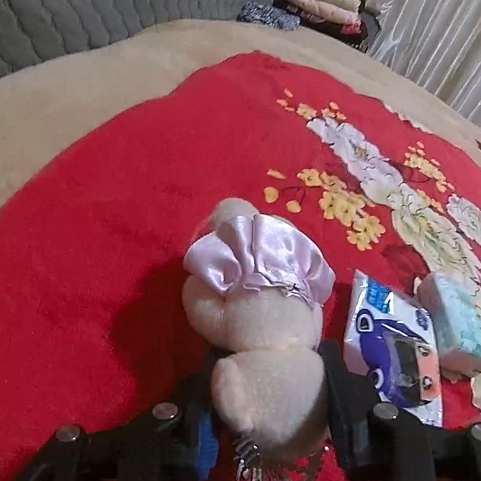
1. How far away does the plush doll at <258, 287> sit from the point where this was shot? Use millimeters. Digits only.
114
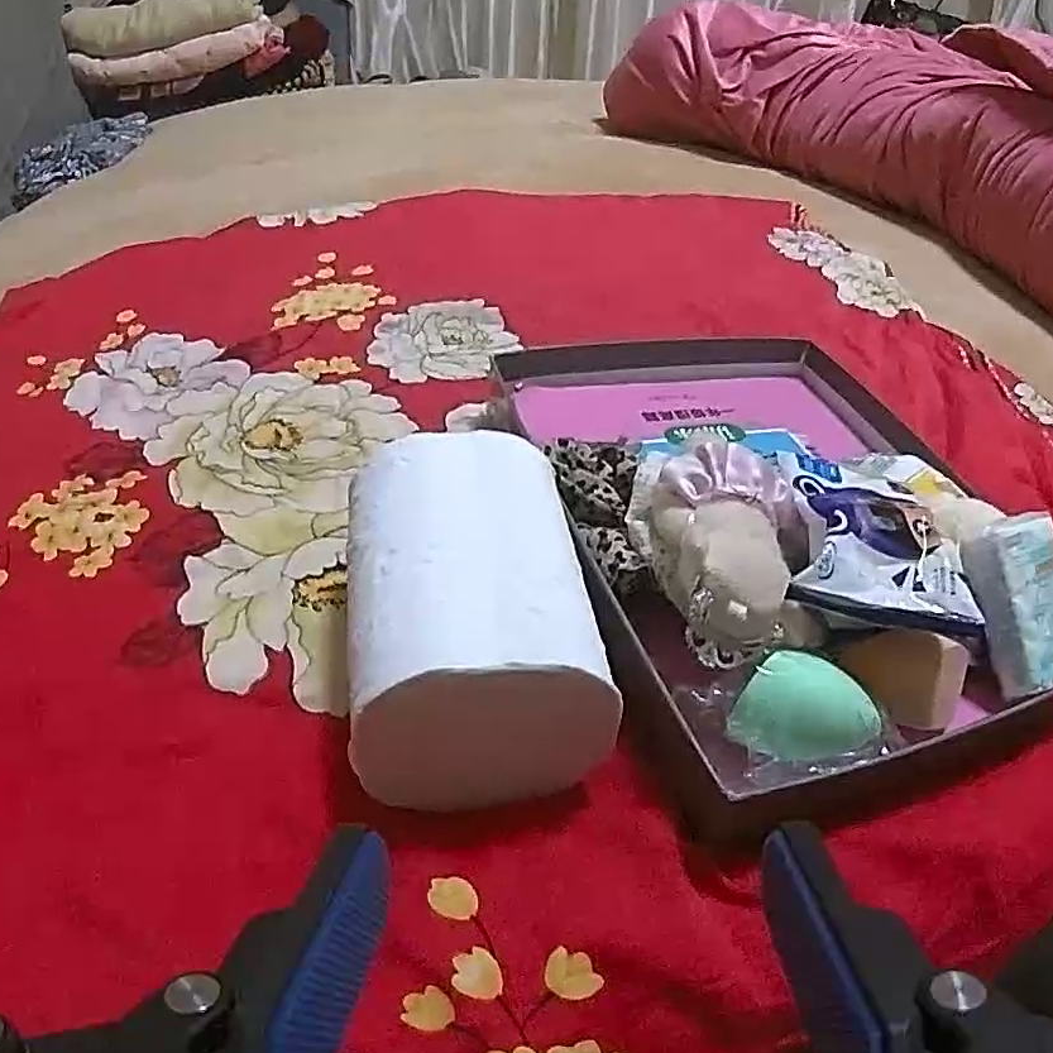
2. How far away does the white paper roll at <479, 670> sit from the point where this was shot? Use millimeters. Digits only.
230
